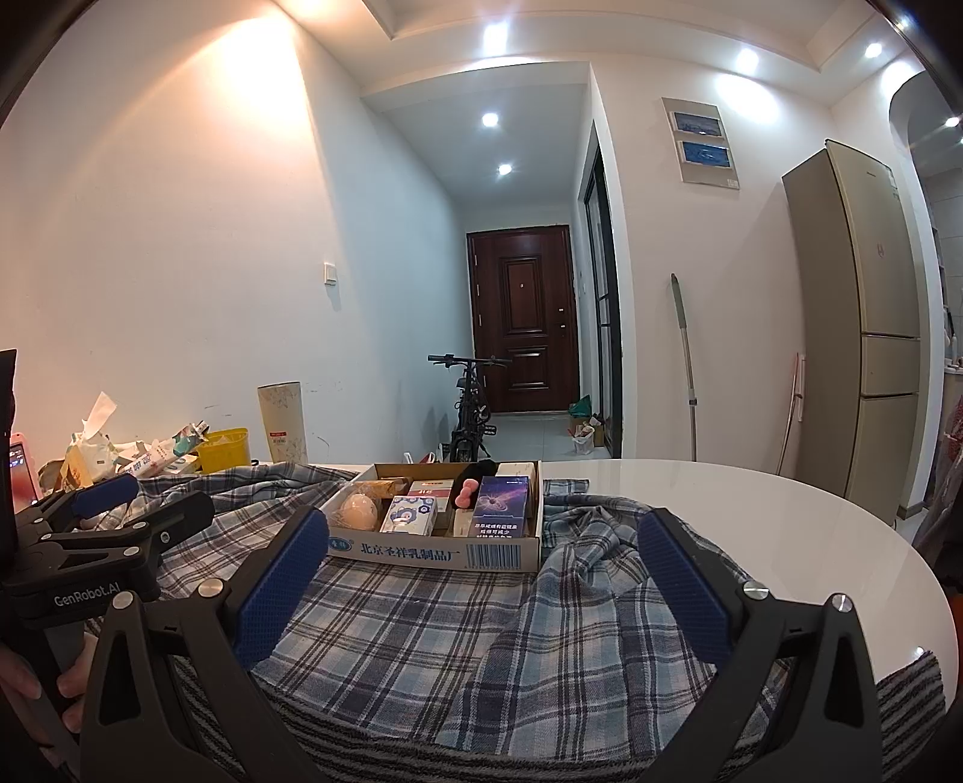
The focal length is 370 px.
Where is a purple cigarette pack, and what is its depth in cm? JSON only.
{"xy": [499, 509], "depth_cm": 35.1}
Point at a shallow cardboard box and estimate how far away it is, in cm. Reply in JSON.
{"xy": [513, 556], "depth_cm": 30.9}
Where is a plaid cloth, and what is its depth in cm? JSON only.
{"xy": [566, 673], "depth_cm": 18.2}
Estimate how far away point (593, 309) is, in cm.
318.7
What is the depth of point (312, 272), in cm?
129.6
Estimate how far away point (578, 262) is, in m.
3.61
